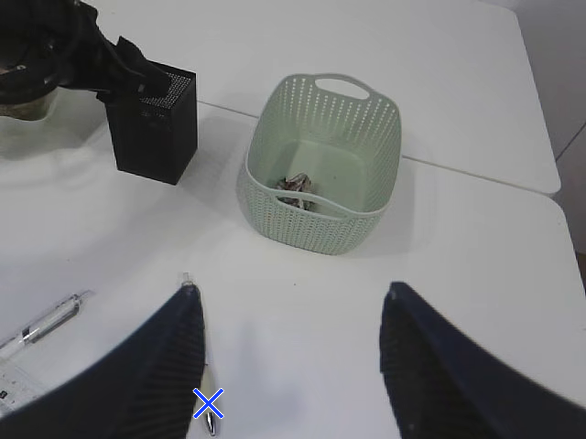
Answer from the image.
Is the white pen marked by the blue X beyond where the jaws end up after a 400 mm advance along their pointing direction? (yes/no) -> no
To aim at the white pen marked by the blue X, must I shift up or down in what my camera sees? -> down
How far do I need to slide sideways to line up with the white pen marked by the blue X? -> left: 63 mm
